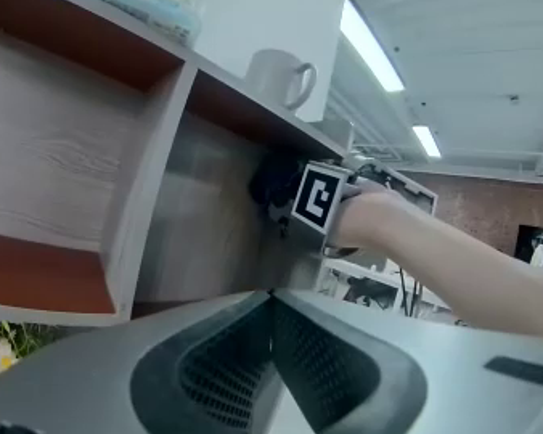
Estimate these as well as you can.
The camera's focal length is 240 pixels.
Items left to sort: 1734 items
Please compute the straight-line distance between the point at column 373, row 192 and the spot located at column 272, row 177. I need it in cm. Around 17.1 centimeters.
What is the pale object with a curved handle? It is a mug.
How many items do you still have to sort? There are 1734 items left to sort.
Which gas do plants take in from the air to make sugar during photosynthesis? Plants take in carbon dioxide during photosynthesis.
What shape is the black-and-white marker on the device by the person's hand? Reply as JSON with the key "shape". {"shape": "square"}
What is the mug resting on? The mug is on top of the wooden shelf unit.
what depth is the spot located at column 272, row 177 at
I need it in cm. Around 36.2 centimeters.
